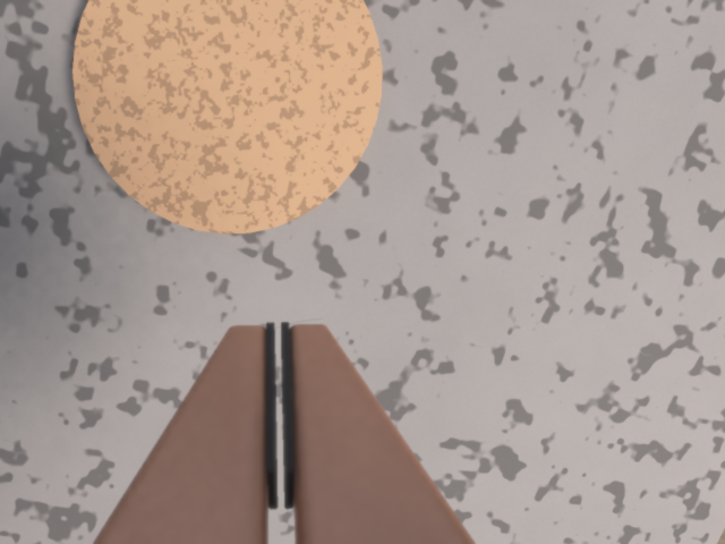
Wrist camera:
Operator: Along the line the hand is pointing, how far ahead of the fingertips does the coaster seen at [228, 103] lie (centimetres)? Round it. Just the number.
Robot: 10
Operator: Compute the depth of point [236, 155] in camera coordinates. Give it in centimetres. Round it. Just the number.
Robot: 20
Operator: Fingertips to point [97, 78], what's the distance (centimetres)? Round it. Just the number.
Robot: 11
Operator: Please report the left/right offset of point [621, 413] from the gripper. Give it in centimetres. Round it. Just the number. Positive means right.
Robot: +12
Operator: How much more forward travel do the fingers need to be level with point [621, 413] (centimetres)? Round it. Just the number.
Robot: 6
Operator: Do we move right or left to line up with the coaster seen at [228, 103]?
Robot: left
